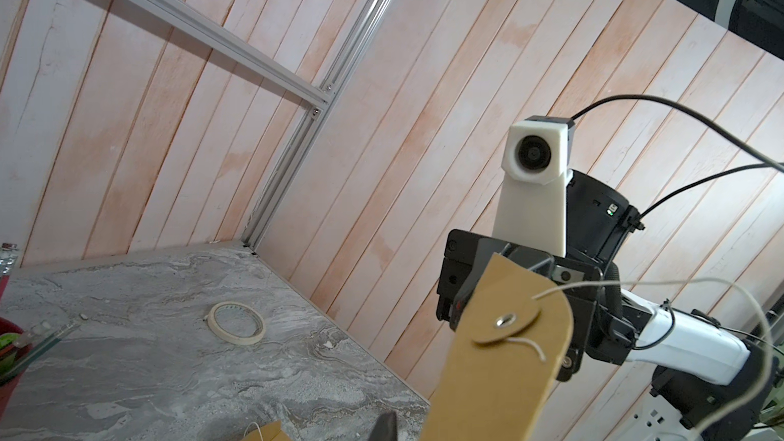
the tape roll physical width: 94 mm
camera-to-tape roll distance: 539 mm
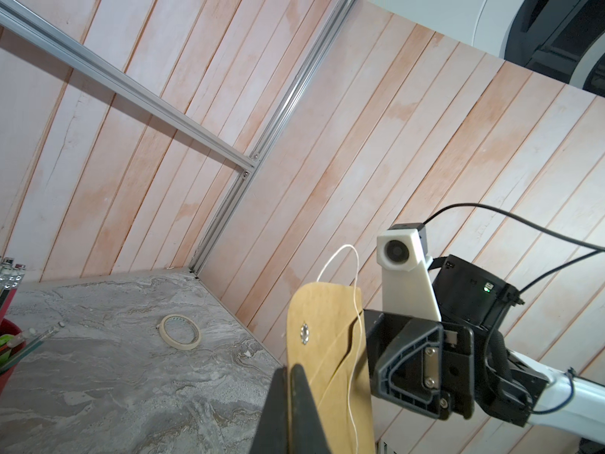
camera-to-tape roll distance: 519 mm
